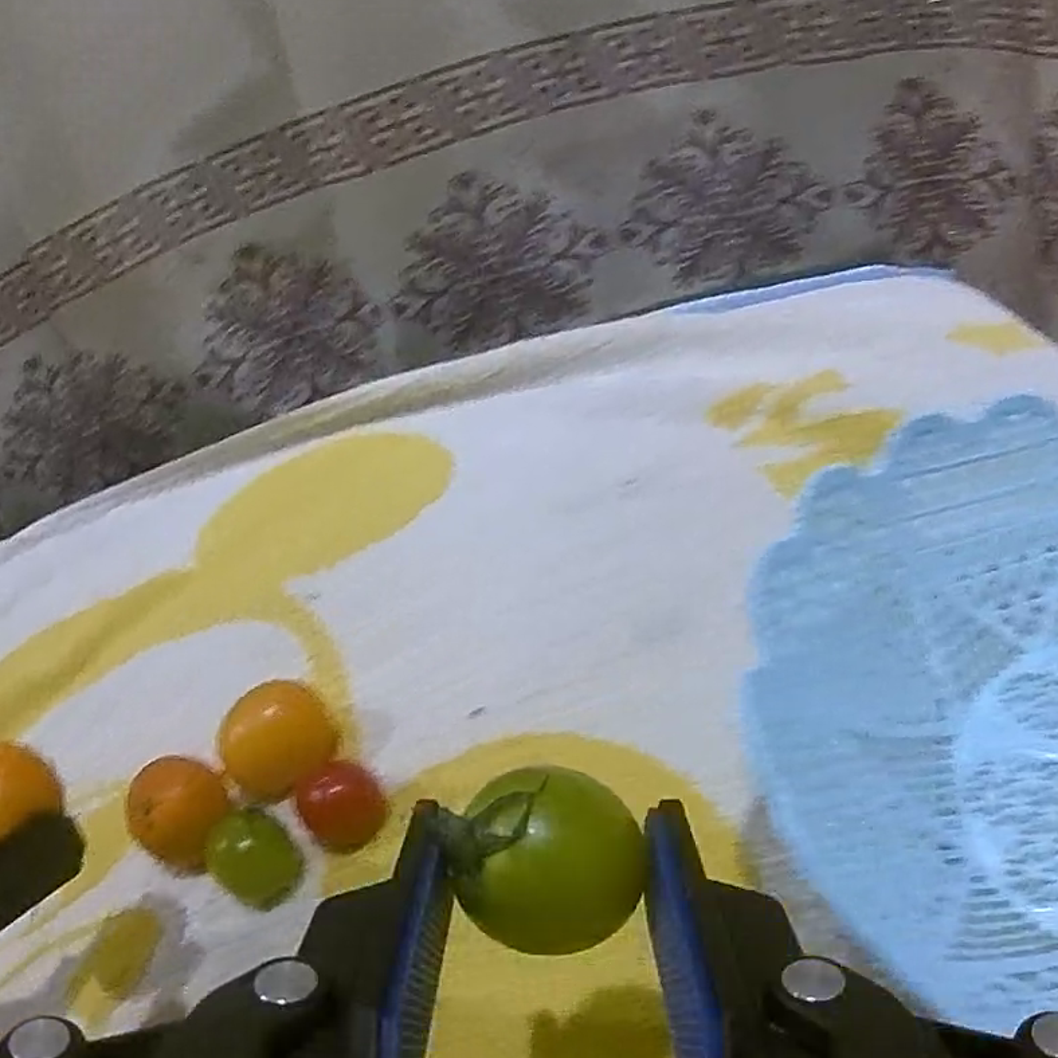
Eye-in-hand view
Q: The orange seen at column 2, row 792 gets reached by a sideways scan starting at the image centre if the scan goes which way, left or right?
A. right B. left
A: B. left
Q: Rotate the picture 90 degrees clockwise. Does the green tomato seen at column 552, row 877 end up above or below the orange seen at column 2, row 792?
A. above B. below
A: B. below
